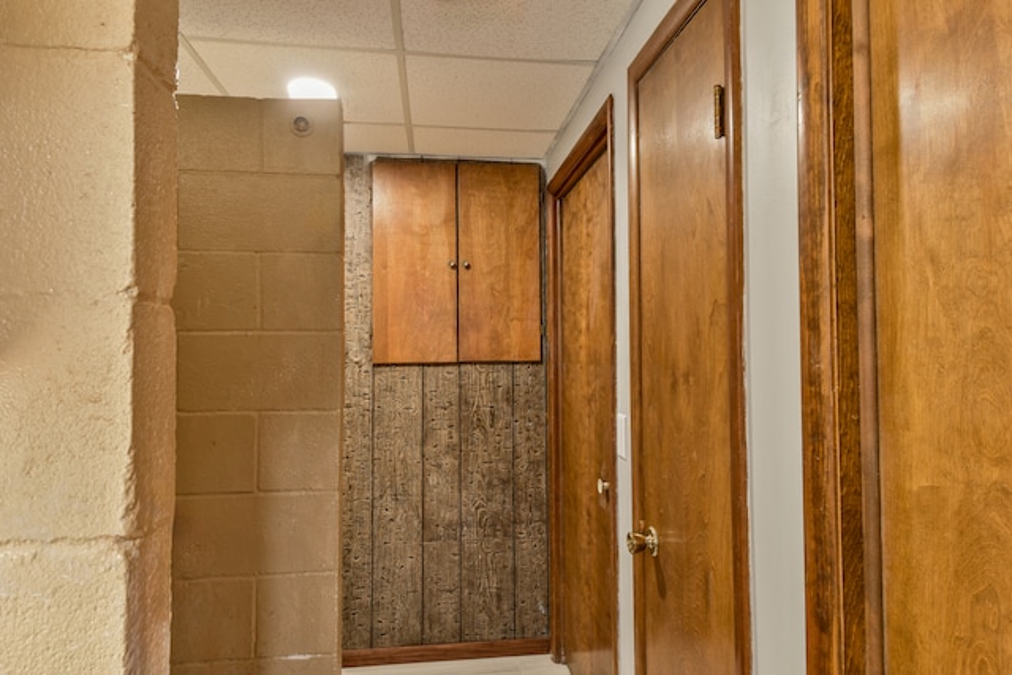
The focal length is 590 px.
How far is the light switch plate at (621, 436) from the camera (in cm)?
173.1
